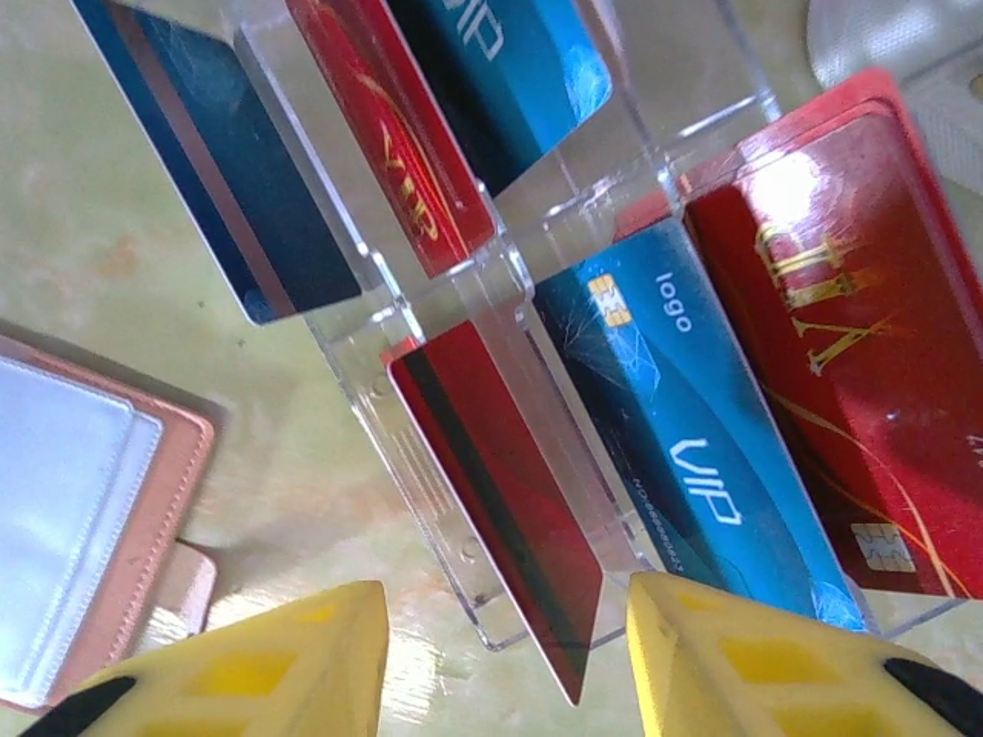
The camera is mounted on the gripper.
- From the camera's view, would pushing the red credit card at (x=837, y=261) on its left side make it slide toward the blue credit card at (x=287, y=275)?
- no
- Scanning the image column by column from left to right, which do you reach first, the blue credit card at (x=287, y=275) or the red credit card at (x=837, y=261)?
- the blue credit card
